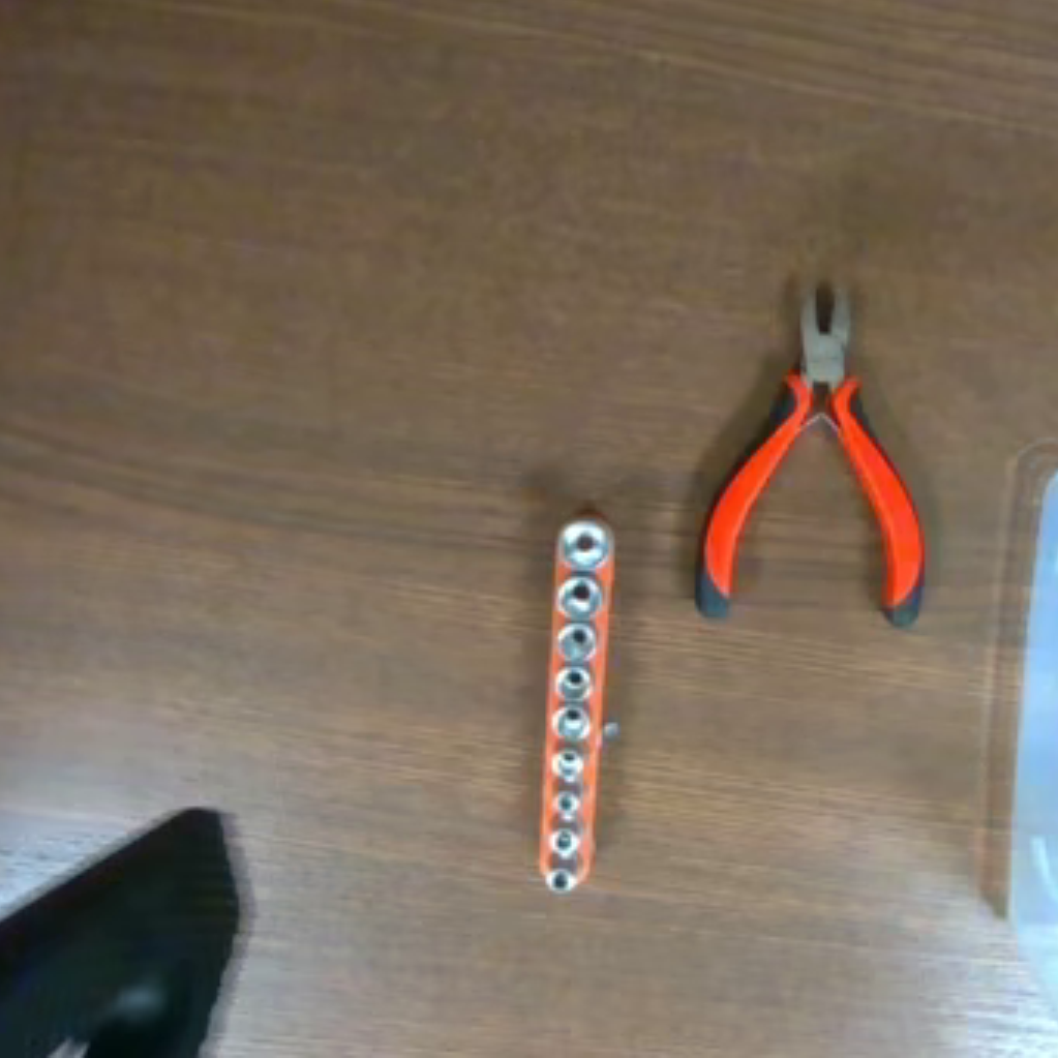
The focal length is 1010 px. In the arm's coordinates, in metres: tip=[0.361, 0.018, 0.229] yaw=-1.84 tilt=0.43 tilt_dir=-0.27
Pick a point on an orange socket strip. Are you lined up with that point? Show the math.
Orange socket strip: at (584, 550)
Going straight down, the gripper lands at: (667, 585)
Gap right in the image ≈ -0.026 m
Gap up in the image ≈ 0.012 m
Image right, in the arm's axes = (cos(yaw), sin(yaw)) = (cos(-1.84), sin(-1.84)) = (-0.266, -0.964)
Image up, in the arm's axes = (-sin(yaw), cos(yaw)) = (0.964, -0.266)
Move = gap right · image right + gap up · image up = -0.026 · (-0.266, -0.964) + 0.012 · (0.964, -0.266) = (0.018, 0.022) m
Goal = tip + move = (0.361, 0.018) + (0.018, 0.022) = (0.379, 0.040) m
Distance to move = √(0.018² + 0.022²) = 0.028 m
Lined up (within 0.02 m)? 0.028 ≥ 0.02, so no
